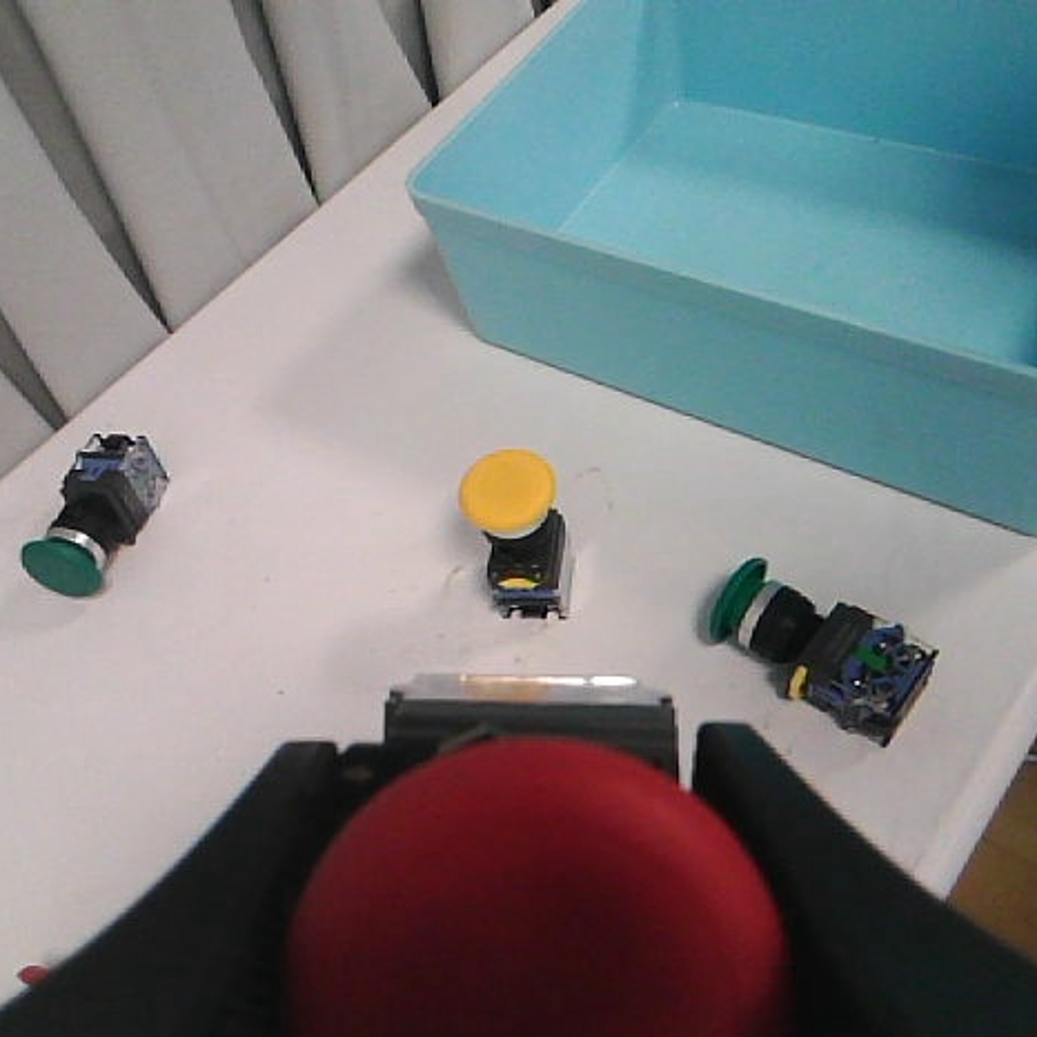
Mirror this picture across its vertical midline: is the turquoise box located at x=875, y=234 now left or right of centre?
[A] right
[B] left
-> B
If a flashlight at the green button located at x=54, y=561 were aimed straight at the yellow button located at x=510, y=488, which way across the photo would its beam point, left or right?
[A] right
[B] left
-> A
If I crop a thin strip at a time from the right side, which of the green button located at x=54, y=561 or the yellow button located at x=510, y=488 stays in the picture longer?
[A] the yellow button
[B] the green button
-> B
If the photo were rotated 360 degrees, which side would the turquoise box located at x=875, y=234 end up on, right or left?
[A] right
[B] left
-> A
